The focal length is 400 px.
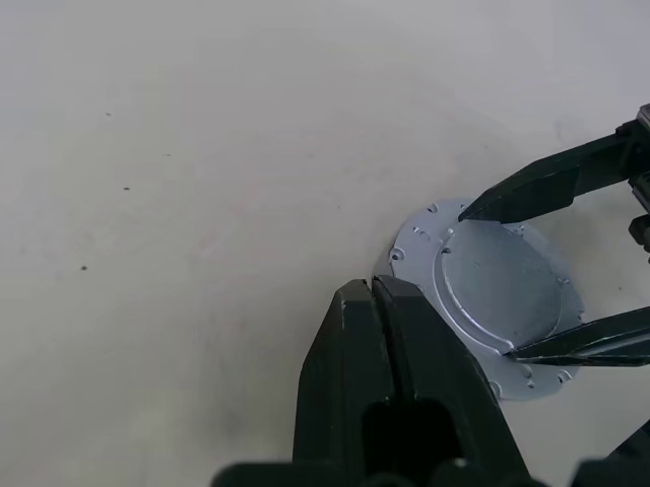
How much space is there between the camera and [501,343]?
0.497 feet

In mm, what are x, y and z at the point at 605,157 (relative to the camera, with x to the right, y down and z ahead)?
(118, -38, 169)

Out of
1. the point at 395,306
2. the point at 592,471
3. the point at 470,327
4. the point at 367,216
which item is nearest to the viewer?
the point at 592,471

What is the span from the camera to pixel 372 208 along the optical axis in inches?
8.55

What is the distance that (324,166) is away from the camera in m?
0.22

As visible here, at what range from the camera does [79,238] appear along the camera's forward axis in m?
0.17

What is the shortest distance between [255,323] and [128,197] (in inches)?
3.34

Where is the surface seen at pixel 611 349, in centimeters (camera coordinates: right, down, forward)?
(9.6, 3.4, 13.4)

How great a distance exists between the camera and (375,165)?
0.23m

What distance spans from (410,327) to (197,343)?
0.11 m

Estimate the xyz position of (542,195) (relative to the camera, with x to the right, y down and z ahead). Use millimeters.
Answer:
(95, -23, 177)

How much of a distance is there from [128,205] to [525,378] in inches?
7.19

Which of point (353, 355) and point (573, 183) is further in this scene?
point (573, 183)

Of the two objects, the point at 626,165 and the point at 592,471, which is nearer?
the point at 592,471

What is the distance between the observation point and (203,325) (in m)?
0.16

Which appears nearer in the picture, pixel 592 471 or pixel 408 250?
pixel 592 471

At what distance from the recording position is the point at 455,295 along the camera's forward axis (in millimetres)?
158

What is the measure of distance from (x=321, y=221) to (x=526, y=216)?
0.10m

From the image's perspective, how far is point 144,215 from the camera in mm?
183

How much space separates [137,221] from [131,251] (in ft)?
0.05

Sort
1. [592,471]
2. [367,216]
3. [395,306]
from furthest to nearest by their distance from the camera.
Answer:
[367,216], [395,306], [592,471]

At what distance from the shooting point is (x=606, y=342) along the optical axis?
13.4 centimetres
